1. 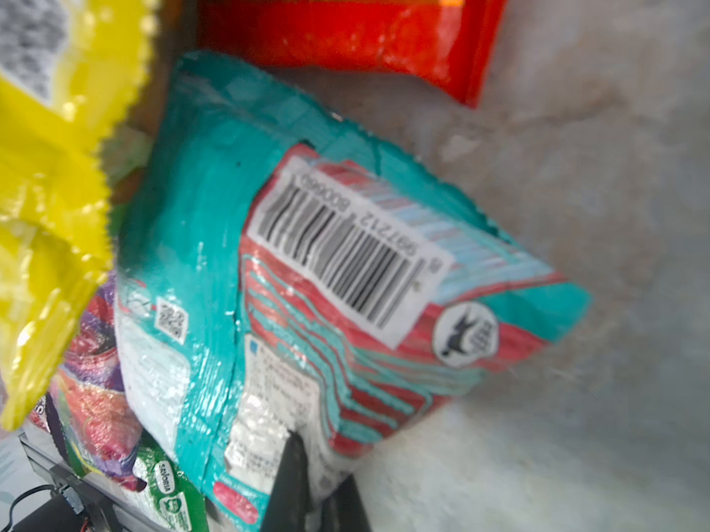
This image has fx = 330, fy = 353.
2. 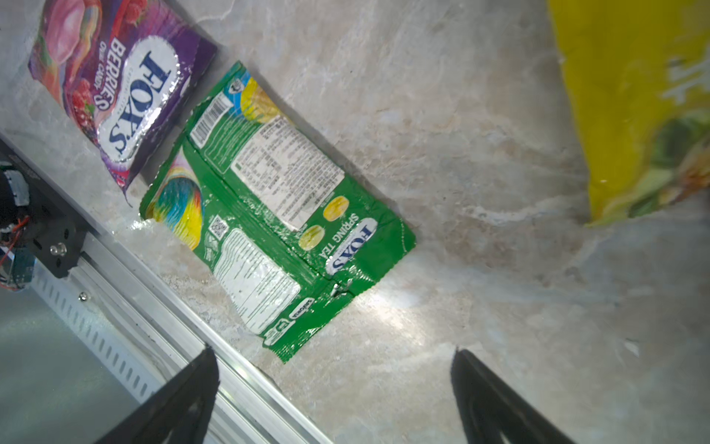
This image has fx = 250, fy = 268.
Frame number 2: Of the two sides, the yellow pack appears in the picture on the right.
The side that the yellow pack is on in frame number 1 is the left.
